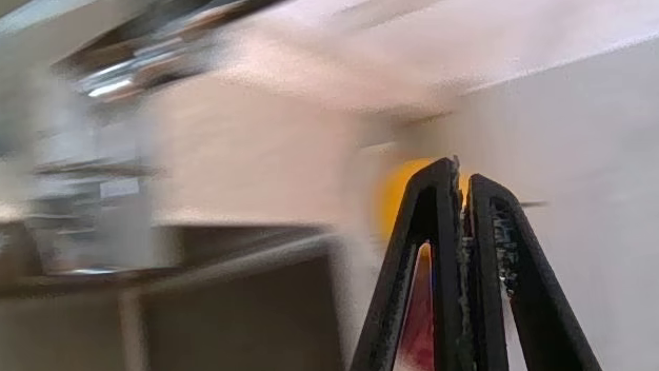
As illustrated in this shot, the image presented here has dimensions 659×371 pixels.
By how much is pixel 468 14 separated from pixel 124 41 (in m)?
0.229

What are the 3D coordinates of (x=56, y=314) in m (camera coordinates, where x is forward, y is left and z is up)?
(0.546, 0.210, -0.101)

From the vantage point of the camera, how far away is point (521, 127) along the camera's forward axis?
0.550 meters

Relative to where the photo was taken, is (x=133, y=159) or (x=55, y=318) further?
(x=55, y=318)

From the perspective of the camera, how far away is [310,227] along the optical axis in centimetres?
48.8

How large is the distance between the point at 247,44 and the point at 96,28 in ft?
0.550

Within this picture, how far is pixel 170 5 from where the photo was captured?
240 mm

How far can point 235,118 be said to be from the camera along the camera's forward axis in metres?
0.445

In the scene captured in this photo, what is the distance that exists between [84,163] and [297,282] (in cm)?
28.2

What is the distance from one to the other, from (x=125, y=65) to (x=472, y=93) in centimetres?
37.8

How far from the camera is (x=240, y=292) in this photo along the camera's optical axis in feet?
1.759

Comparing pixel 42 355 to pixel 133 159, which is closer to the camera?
pixel 133 159

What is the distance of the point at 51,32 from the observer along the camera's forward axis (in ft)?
0.853

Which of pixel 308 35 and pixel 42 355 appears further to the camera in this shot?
pixel 42 355

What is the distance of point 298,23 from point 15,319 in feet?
1.029

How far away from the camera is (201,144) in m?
0.417

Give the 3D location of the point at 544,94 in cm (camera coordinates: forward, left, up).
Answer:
(54.0, -17.4, 7.3)

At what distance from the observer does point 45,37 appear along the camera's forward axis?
0.856 ft

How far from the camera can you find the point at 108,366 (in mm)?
566

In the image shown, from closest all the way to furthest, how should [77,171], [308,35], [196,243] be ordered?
[77,171], [308,35], [196,243]

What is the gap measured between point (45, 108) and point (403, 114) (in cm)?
36.1

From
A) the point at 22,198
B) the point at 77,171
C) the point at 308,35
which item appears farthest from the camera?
the point at 308,35

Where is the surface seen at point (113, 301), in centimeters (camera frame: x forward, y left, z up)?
(58.5, 17.9, -9.8)
